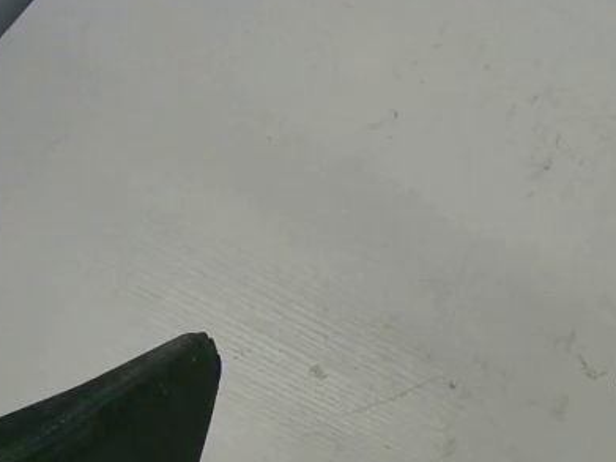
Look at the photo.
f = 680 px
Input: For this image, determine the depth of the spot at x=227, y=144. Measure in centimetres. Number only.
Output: 38.8
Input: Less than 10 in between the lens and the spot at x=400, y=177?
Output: No
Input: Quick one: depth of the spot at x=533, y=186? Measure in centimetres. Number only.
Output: 39.5
